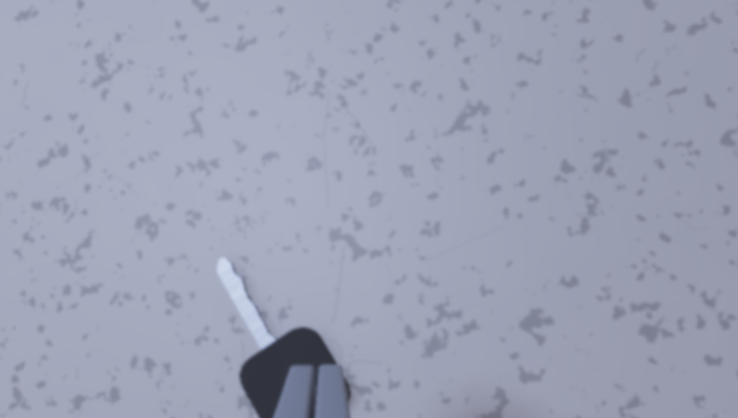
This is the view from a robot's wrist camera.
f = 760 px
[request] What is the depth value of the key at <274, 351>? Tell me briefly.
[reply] Estimated at 22.7 centimeters.
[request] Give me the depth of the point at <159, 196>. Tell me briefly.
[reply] About 24.6 centimeters.
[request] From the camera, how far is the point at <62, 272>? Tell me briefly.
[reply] Estimated at 24.9 centimeters.
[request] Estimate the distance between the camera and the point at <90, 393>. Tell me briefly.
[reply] It's about 24.0 centimeters away.
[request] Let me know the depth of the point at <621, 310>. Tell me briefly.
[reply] The camera is 21.1 centimeters from the point at <621, 310>.
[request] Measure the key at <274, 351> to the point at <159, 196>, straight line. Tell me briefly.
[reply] Somewhere around 6.4 centimeters.
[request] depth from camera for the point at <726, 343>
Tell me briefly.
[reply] About 20.5 centimeters from the camera.
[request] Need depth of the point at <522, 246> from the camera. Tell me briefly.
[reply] It's about 21.9 centimeters away.
